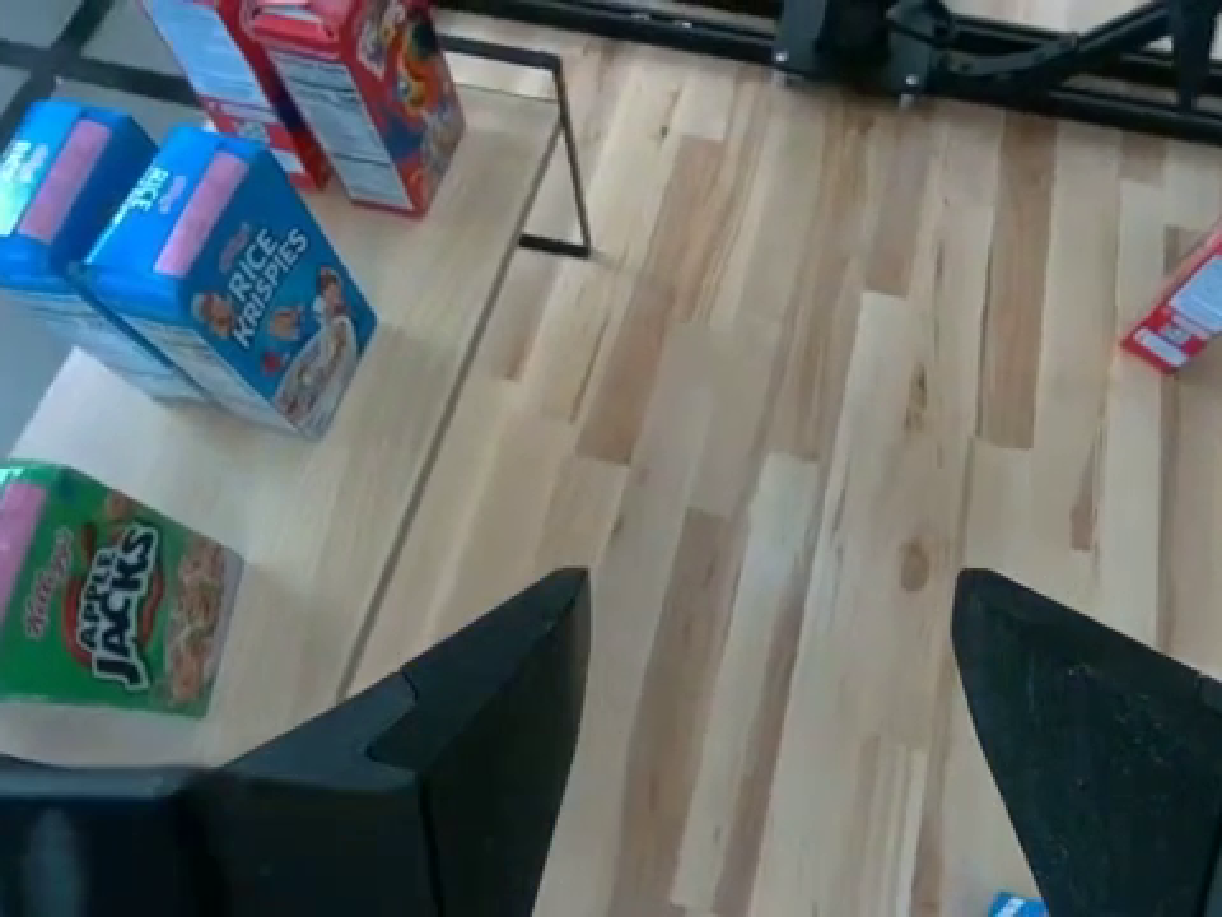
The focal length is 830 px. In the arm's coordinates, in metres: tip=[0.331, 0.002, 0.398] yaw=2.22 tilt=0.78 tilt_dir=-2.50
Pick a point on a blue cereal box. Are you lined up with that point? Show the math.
Blue cereal box: pixel (212, 266)
Going straight down, the gripper lands at: (728, 793)
Gap right in the image ≈ -0.196 m
Gap up in the image ≈ 0.169 m
Image right, in the arm's axes = (cos(yaw), sin(yaw)) = (cos(2.22), sin(2.22)) = (-0.605, 0.797)
Image up, in the arm's axes = (-sin(yaw), cos(yaw)) = (-0.797, -0.605)
Move = gap right * image right + gap up * image up = -0.196 * (-0.605, 0.797) + 0.169 * (-0.797, -0.605) = (-0.016, -0.258) m
New position = tip + move = (0.331, 0.002) + (-0.016, -0.258) = (0.315, -0.256) m
Length of the move = sqrt((-0.016)^2 + (-0.258)^2) = 0.258 m
Lined up (within 0.02 m)? 0.258 >= 0.02, so no
